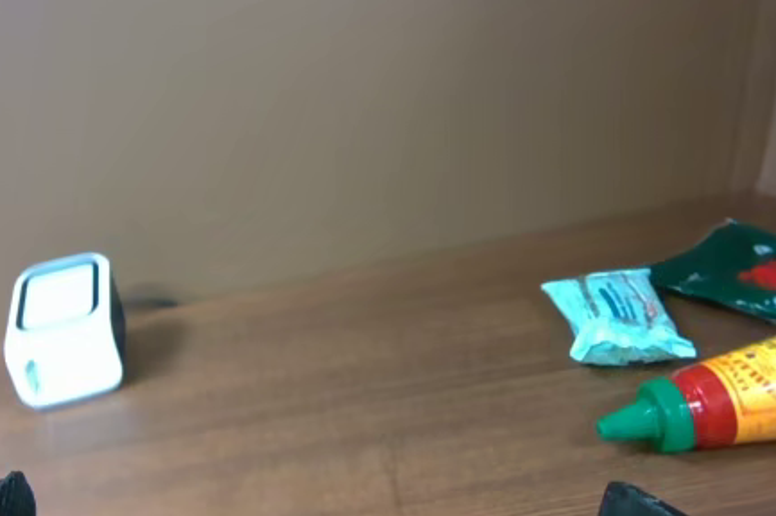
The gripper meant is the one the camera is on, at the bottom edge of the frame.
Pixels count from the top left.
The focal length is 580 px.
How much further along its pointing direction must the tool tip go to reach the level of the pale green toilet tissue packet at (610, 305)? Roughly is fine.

~0.31 m

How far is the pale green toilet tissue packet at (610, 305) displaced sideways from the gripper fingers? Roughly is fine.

right: 0.21 m

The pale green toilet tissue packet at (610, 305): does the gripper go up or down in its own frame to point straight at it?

down

